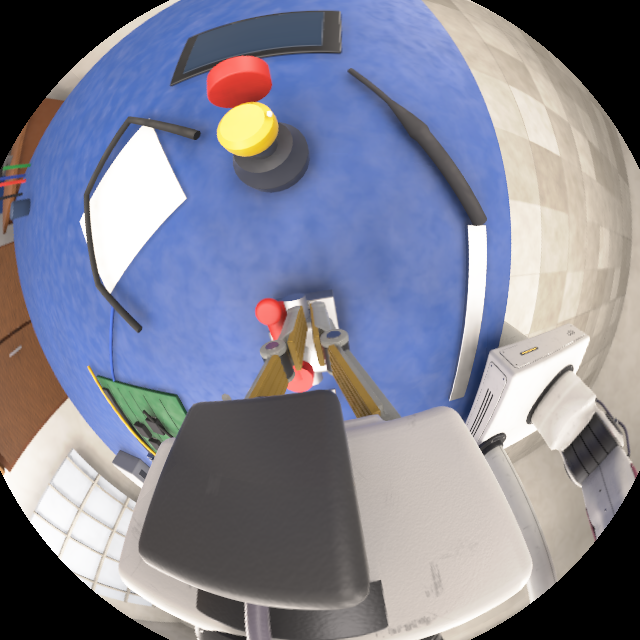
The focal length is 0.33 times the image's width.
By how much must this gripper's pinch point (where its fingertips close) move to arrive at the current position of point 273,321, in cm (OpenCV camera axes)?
(-2.6, -0.3, -1.0)

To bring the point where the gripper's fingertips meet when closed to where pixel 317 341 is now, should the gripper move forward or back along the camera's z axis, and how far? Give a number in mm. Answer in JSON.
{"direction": "back", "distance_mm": 41}

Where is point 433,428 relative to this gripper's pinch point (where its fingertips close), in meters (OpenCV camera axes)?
(0.038, 0.022, -0.130)

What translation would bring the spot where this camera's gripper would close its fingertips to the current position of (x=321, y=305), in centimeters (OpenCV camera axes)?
(1.1, -1.6, -0.1)

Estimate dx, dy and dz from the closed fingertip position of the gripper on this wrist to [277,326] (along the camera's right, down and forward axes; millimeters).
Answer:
(-25, 1, 1)

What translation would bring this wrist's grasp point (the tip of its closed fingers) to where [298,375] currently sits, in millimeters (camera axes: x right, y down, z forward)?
(-10, 48, 22)

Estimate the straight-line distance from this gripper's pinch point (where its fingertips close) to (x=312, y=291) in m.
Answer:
0.135

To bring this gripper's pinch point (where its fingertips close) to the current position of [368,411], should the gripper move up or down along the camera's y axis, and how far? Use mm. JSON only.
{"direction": "down", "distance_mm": 31}

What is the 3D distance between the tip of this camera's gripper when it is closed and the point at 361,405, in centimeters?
10.1

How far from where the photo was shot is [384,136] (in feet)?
0.668

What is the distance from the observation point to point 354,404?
0.093 m

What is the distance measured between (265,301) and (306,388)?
9.8cm

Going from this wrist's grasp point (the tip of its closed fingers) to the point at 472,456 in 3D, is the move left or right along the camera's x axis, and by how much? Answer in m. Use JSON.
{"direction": "right", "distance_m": 0.045}

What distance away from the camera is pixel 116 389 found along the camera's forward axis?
16.60 inches

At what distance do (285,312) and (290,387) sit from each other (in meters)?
0.078

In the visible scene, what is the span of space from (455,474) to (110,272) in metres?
0.546

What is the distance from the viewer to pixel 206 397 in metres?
0.402

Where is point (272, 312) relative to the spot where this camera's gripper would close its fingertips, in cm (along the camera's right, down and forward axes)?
(-2.6, -1.0, -1.3)

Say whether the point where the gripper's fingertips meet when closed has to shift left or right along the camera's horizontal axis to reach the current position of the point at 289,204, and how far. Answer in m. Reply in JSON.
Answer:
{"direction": "left", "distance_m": 0.030}

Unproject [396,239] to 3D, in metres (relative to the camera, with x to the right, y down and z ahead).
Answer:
(0.105, -0.110, 0.265)
